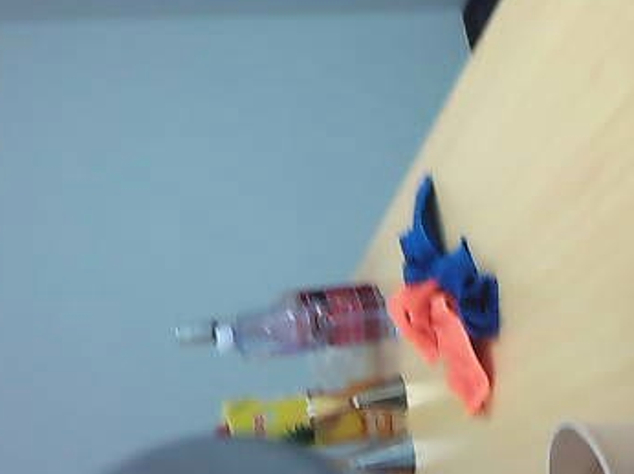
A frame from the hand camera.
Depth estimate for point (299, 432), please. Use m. 1.129 metres
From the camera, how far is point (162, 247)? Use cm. 207.8 centimetres
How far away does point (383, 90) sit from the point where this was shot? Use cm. 238.0 centimetres
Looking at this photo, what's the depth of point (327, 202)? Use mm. 2213 millimetres
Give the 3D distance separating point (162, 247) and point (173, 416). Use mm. 404 millimetres
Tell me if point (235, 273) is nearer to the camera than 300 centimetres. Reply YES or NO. YES
